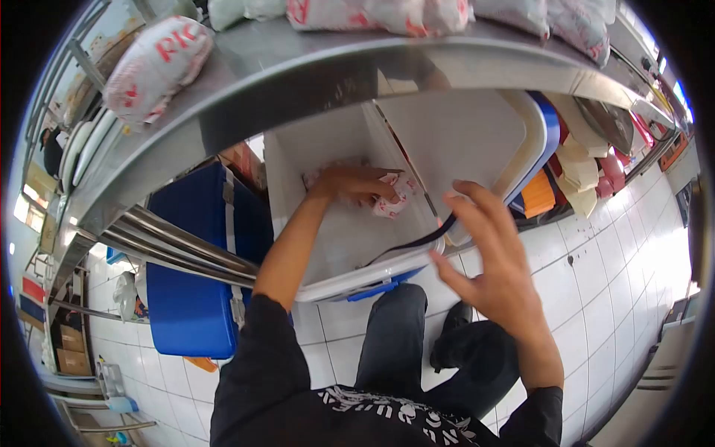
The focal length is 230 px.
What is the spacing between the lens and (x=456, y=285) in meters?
0.198

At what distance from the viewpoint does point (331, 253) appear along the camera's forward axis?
2.278 feet

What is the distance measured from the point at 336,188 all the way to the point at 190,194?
361 millimetres

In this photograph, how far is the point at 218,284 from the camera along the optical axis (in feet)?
1.371

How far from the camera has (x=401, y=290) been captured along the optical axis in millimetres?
568

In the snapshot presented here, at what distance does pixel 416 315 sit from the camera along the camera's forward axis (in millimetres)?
543

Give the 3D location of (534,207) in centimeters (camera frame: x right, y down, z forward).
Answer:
(65.5, -8.0, 64.8)

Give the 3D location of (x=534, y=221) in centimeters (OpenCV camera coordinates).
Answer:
(73.7, -3.1, 73.7)

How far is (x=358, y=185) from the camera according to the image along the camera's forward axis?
1.196 feet

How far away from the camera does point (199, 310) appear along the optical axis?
0.396m

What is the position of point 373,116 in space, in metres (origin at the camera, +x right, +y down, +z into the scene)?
(0.045, -0.300, 0.555)

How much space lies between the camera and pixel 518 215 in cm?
69.4

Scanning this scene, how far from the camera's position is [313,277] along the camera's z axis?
0.663m
